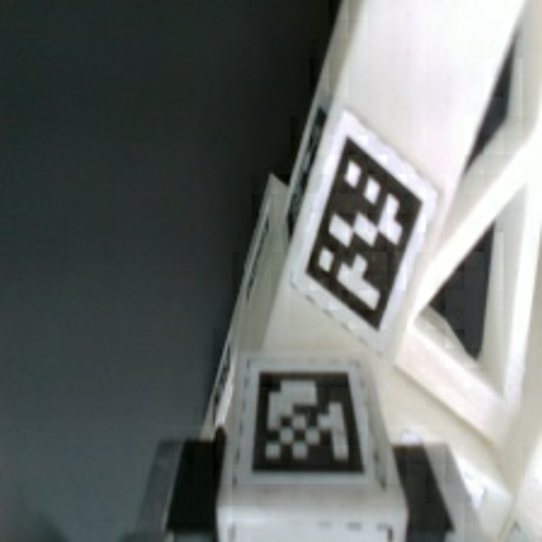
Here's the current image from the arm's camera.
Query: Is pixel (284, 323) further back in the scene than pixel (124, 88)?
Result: no
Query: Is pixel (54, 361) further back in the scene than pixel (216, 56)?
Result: yes
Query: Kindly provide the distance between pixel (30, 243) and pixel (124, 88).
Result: about 7 cm
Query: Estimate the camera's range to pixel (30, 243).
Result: about 19 cm
